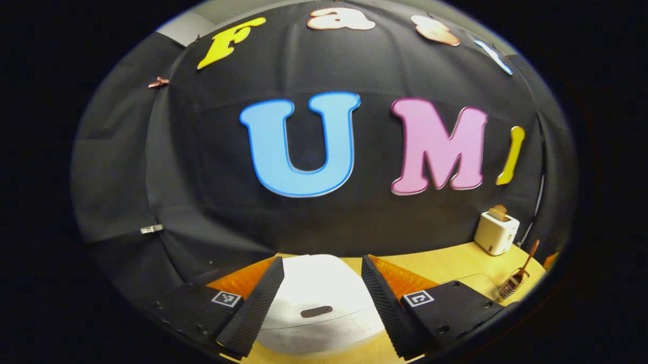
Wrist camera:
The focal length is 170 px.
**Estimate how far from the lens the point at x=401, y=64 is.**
329 mm

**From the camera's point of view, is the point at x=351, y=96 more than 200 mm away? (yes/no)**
yes

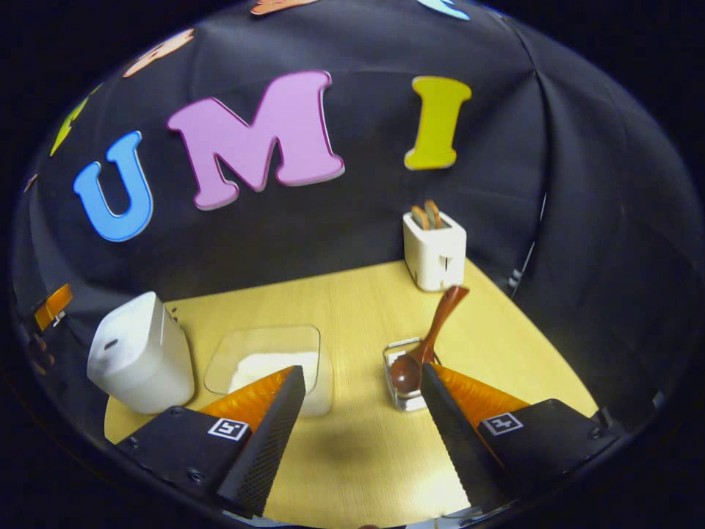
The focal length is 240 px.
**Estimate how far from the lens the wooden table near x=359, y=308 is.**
571 mm

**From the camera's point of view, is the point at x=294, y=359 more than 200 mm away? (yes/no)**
yes

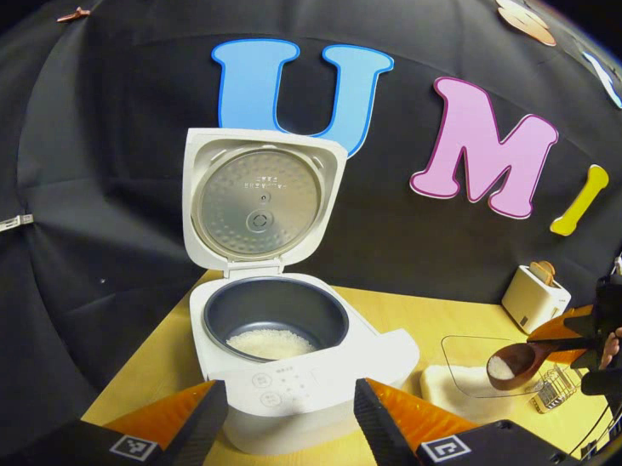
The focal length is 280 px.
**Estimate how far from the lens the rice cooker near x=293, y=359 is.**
223 mm

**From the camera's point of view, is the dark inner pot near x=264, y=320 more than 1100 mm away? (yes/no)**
no

